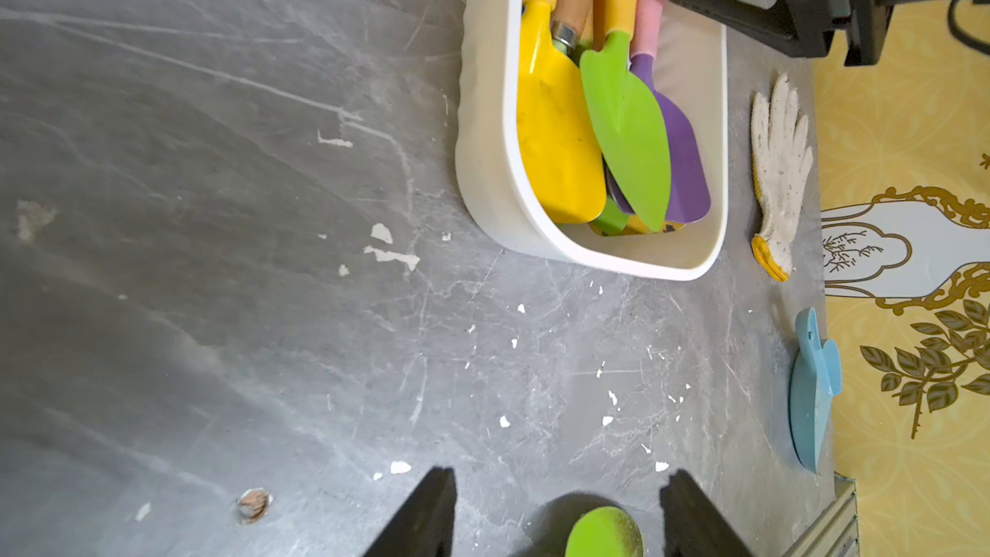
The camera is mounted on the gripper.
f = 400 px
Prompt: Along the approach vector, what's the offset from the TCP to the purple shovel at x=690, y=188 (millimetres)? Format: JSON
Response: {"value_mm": 172}

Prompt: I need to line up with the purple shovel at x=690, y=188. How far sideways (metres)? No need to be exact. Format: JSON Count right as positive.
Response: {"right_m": 0.08}

